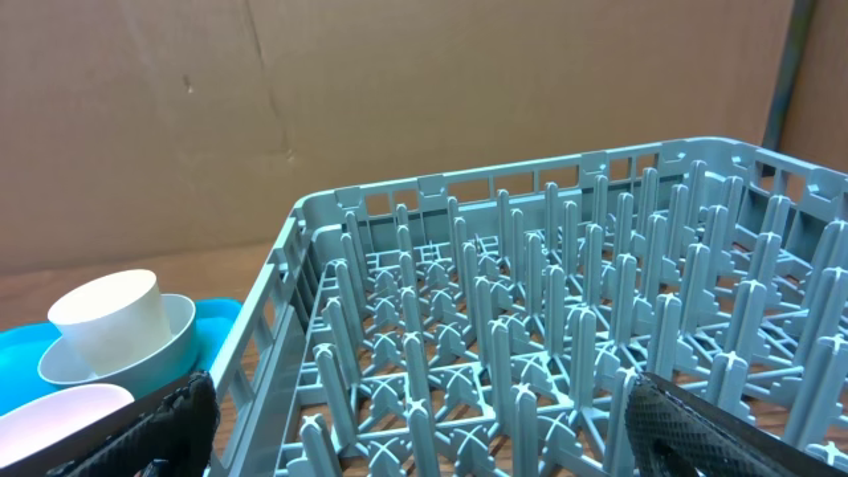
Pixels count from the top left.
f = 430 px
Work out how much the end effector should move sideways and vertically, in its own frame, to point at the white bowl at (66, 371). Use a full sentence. It's 298 mm left and 181 mm down in the gripper's frame.
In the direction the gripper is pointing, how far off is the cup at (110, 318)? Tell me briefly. It's 204 mm.
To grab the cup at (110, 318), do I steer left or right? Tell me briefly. Going by the photo, left.
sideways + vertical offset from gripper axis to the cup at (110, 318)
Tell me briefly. You'd move 244 mm left and 126 mm down.
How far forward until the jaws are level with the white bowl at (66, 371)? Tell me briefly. About 204 mm, forward only.
